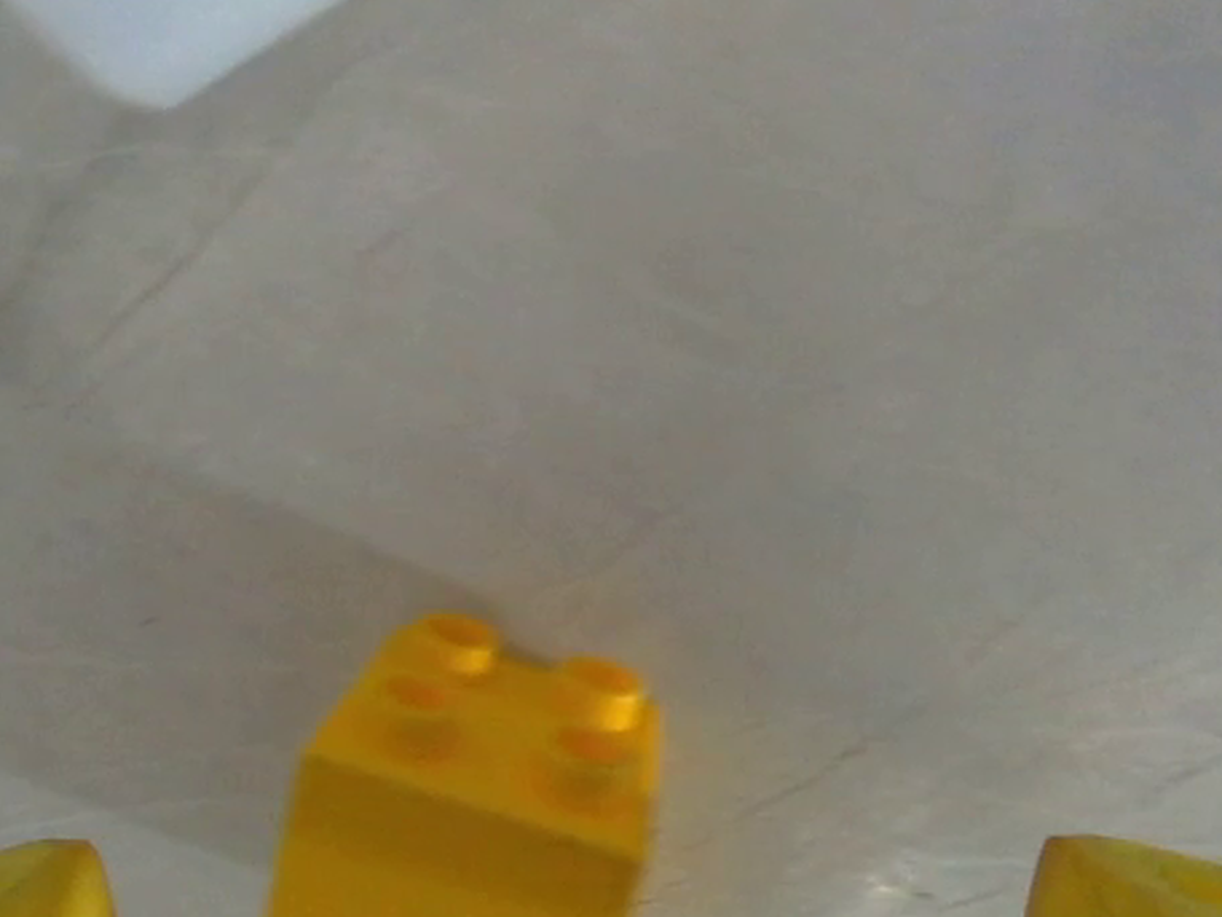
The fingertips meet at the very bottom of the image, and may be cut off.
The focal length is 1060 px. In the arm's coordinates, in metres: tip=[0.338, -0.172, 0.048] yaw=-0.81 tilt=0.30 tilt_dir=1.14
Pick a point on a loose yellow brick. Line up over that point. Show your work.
Loose yellow brick: at (454, 902)
Where the gripper would land: (567, 897)
Gap right in the picture ≈ -0.010 m
Gap up in the picture ≈ 0.000 m
Picture right, in the arm's axes = (cos(yaw), sin(yaw)) = (cos(-0.81), sin(-0.81)) = (0.689, -0.724)
Picture up, in the arm's axes = (-sin(yaw), cos(yaw)) = (0.724, 0.689)
Move = gap right · picture right + gap up · picture up = -0.010 · (0.689, -0.724) + 0.000 · (0.724, 0.689) = (-0.007, 0.007) m
New position = tip + move = (0.338, -0.172) + (-0.007, 0.007) = (0.331, -0.165) m
Length of the move = √((-0.007)² + 0.007²) = 0.010 m
Lined up before moving (within 0.02 m)? 0.010 < 0.02, so yes
